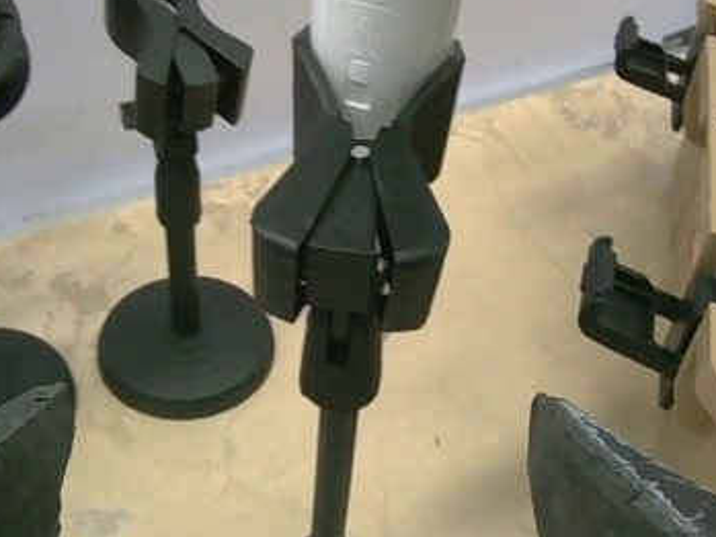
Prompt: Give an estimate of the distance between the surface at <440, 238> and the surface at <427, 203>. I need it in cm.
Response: About 0.9cm

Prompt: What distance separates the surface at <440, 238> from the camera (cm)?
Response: About 17.6cm

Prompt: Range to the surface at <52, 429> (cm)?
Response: About 13.4cm

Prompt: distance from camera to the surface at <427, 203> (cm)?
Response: About 18.1cm

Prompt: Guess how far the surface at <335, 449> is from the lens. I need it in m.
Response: About 0.252m

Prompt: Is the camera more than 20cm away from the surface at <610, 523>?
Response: No

